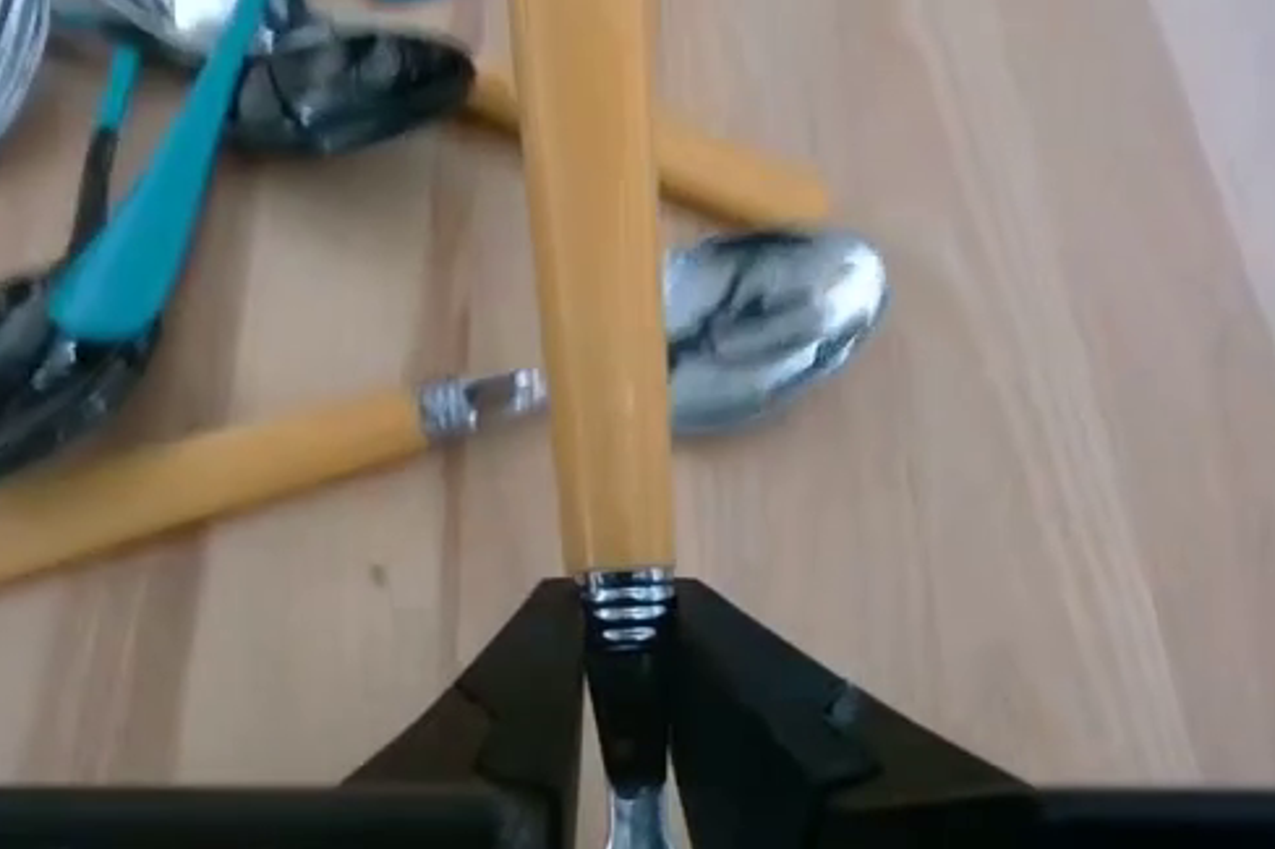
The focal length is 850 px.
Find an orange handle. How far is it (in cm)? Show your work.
Pixel: (22, 528)
Opposite edges: (147, 447), (168, 528)
Size in pixels = sqrt((168 - 147)^2 + (528 - 447)^2) = 84 px
Actual size ≈ 1.6 cm
Depth = focal length * actual size / size in pixels = 850 * 1.6 / 84 = 16.2 cm
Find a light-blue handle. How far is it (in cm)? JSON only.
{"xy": [116, 288], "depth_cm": 16.4}
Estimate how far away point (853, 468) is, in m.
0.174
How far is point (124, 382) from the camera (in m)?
0.155
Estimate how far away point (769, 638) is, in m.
0.086
